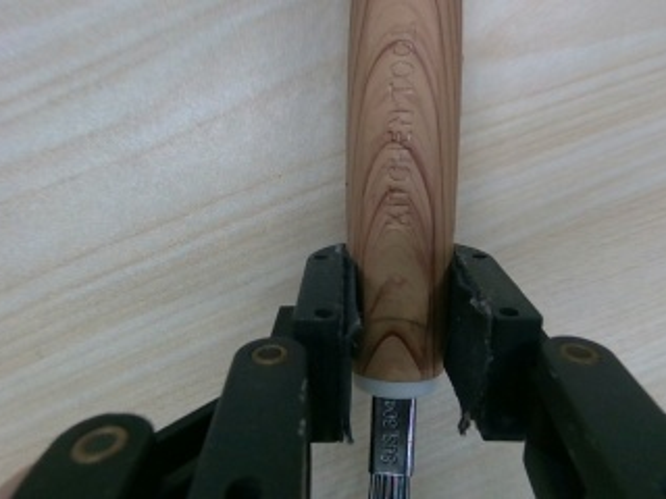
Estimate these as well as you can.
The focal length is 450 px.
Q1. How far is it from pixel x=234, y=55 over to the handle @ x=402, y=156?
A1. 6.0 cm

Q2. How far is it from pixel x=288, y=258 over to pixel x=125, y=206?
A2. 4.4 cm

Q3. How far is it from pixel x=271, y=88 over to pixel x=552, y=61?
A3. 7.9 cm

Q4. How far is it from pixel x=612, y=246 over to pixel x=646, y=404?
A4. 8.8 cm

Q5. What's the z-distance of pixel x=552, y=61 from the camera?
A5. 12.3 cm

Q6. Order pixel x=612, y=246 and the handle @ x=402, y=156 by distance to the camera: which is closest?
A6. the handle @ x=402, y=156

